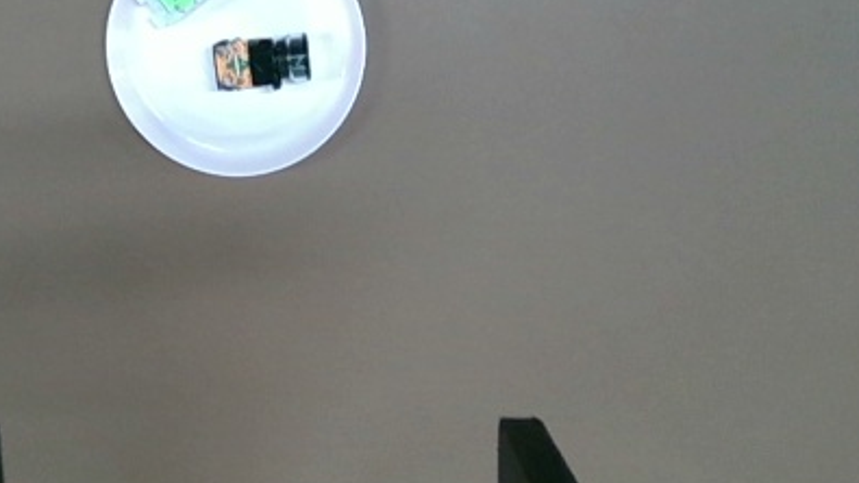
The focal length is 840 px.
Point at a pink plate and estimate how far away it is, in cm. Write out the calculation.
Pixel: (259, 151)
Endpoints: (105, 46), (366, 46)
Size in the image = 366 - 105 = 261 px
Physical size ≈ 18.6 cm
Depth = focal length × physical size / size in the image = 840 × 18.6 / 261 = 59.9 cm
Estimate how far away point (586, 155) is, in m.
0.627
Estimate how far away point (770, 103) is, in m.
0.620
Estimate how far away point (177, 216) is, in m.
0.635
